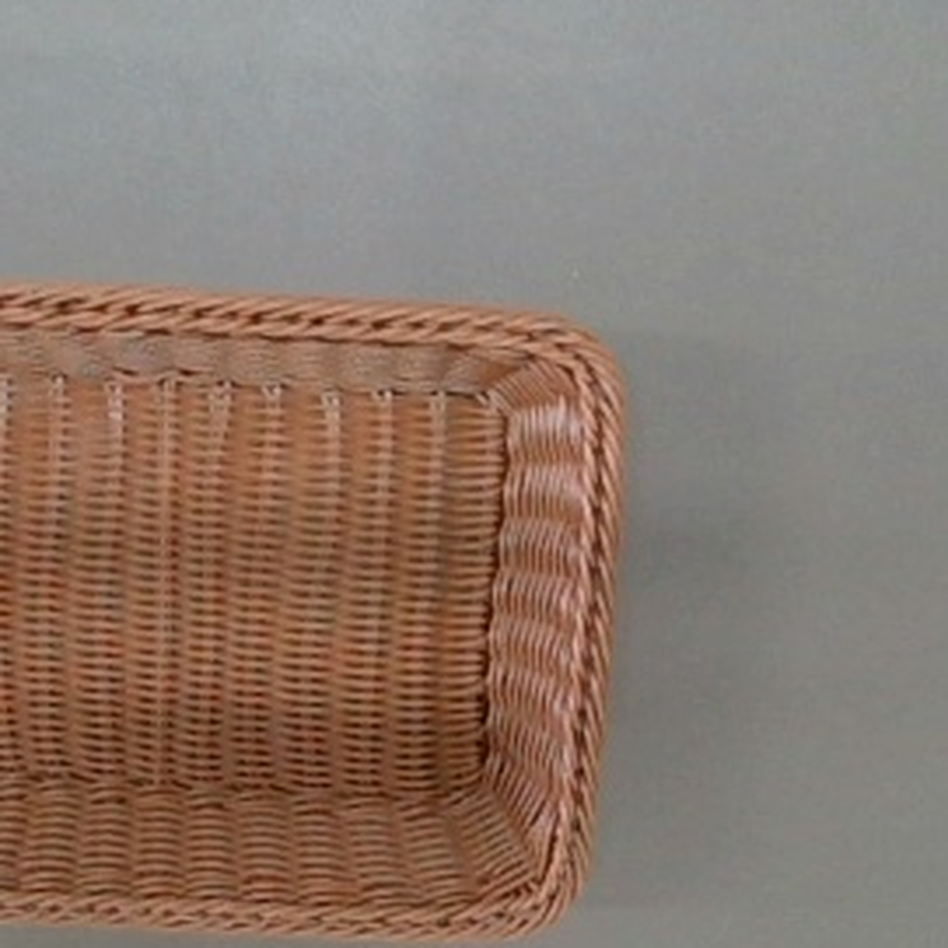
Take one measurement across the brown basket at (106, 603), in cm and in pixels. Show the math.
True size ≈ 23.7 cm
Edges: (122, 923), (148, 290)
Apparent size = √((148 − 122)² + (923 − 290)²) = 634 px
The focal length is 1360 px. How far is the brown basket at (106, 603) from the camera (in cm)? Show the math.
Distance from the camera = focal length × true size ÷ apparent size = 1360 × 23.7 ÷ 634 = 50.8 cm
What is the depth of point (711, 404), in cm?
54.1
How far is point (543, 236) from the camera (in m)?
0.527
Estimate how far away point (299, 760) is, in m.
0.560
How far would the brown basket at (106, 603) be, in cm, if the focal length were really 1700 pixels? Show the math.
Distance from the camera = focal length × true size ÷ apparent size = 1700 × 23.7 ÷ 634 = 63.5 cm
